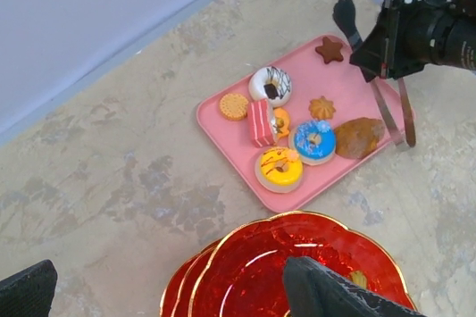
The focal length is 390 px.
- distance, fingertips to the yellow doughnut at x=279, y=167 (centimeters): 42.8
